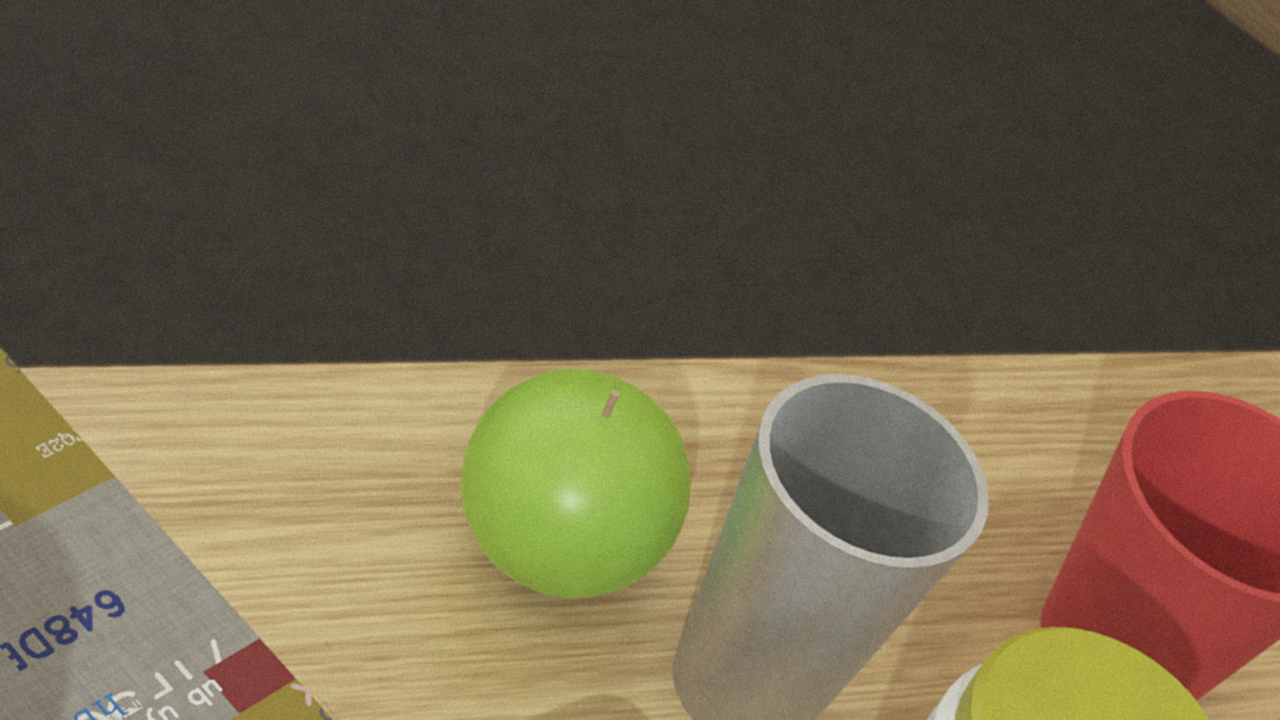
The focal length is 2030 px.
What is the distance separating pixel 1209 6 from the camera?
2.881 meters

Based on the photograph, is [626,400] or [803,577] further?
[626,400]

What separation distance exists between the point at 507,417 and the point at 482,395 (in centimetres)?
7.9

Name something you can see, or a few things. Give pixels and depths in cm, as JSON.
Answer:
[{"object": "cup", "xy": [1211, 512], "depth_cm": 68.1}]

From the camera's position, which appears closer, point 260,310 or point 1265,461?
point 1265,461

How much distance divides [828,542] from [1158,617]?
5.81 inches

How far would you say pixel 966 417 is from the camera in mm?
745

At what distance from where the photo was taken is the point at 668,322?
211.7 centimetres

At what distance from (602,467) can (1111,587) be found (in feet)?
0.556

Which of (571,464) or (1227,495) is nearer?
(571,464)

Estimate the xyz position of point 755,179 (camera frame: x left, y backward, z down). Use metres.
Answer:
(-0.132, -2.318, -0.206)

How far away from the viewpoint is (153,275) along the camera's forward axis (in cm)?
194.9

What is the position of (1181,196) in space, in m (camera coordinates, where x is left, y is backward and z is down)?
(-0.679, -2.546, -0.205)

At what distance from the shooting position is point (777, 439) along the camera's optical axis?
22.76 inches

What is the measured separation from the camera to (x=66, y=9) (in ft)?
7.104

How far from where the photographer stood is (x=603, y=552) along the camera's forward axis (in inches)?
23.43

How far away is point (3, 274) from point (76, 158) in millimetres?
179

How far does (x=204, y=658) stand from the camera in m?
0.581
